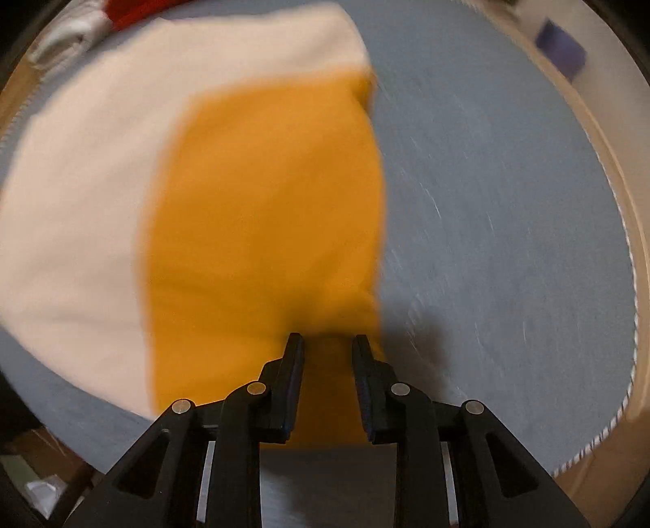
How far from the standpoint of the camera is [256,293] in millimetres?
137

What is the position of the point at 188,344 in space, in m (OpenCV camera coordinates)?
(-0.082, 0.041, 0.130)

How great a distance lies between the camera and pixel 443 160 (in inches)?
6.91

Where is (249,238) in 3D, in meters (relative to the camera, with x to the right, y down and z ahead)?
(-0.045, -0.022, 0.141)

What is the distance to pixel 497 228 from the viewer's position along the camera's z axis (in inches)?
6.56

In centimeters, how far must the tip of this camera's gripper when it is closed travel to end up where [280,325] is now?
2.8

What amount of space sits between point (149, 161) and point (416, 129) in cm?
22.7

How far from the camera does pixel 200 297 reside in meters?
0.14

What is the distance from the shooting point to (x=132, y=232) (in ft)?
0.46

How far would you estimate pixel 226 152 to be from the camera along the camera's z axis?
0.15 meters

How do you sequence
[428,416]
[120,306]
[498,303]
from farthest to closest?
[498,303] → [120,306] → [428,416]

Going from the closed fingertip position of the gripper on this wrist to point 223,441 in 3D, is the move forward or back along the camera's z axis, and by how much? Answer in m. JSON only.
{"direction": "back", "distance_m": 0.079}

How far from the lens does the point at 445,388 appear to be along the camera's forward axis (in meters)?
0.14

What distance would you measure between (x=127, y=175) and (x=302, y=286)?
0.18 meters

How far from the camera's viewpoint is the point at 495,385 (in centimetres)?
14.0

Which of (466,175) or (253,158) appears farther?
(466,175)

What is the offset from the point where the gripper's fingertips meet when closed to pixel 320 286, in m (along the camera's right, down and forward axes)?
(-0.004, -0.030, 0.011)

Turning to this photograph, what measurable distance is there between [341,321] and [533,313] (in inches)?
6.59

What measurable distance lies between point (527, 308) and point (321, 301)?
0.17 metres

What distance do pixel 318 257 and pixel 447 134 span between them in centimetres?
17.3

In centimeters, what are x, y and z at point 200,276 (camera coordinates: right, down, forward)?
(-7.4, 0.1, 13.6)

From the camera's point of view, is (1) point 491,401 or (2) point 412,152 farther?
(2) point 412,152

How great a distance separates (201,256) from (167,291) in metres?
0.03

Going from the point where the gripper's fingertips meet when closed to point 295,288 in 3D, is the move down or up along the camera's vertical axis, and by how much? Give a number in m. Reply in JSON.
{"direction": "up", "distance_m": 0.029}

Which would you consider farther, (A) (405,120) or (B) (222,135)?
(A) (405,120)

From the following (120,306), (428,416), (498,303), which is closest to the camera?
(428,416)

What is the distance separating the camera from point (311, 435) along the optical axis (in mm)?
126
